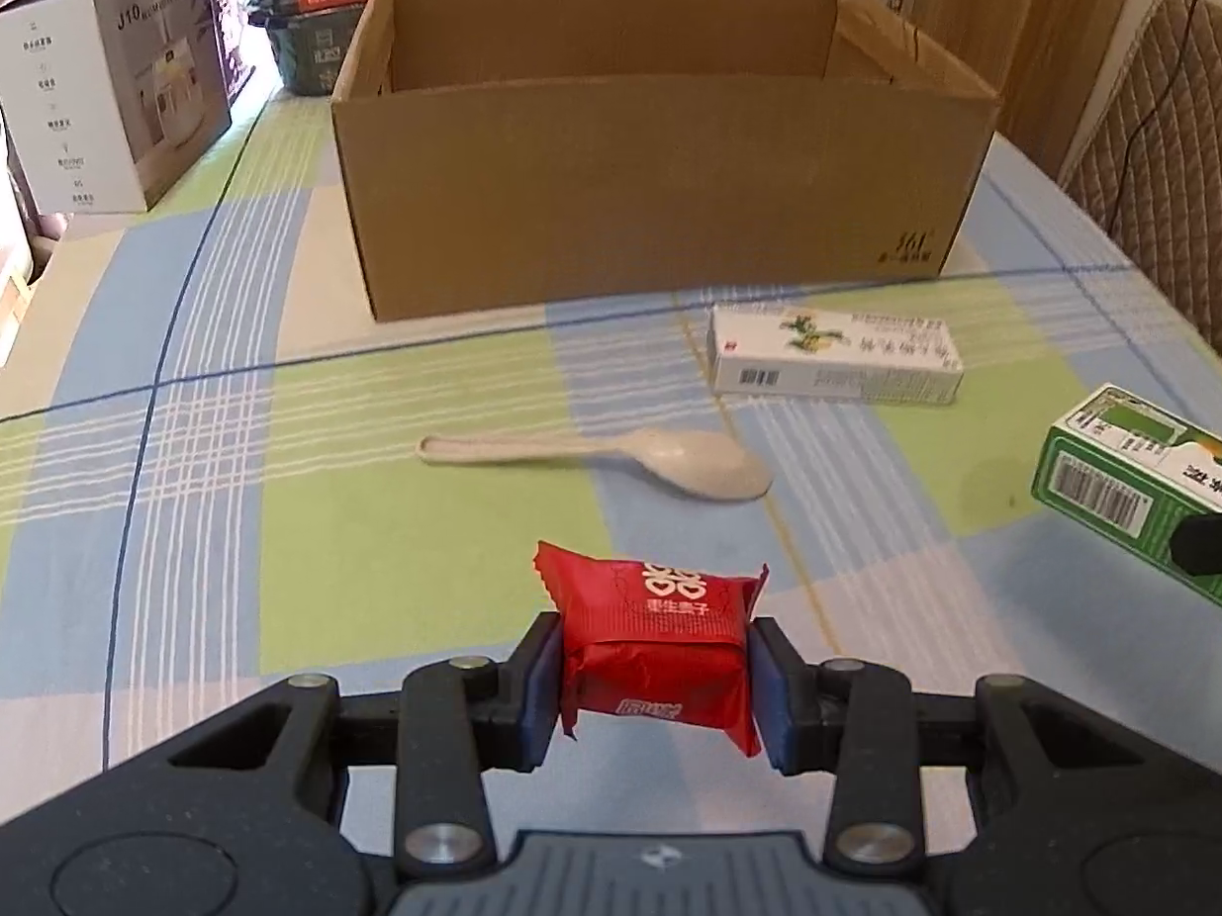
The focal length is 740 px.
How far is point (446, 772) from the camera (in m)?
0.073
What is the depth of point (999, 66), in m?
0.841
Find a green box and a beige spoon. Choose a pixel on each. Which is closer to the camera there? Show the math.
Green box: at (1122, 464), depth ≈ 20.2 cm
Beige spoon: at (710, 464), depth ≈ 30.6 cm
Comparison: 20.2 < 30.6
Closer: green box
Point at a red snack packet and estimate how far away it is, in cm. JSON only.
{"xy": [655, 638], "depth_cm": 13.9}
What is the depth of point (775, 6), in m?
0.462
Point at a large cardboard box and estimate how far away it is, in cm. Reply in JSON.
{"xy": [562, 130], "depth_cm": 30.1}
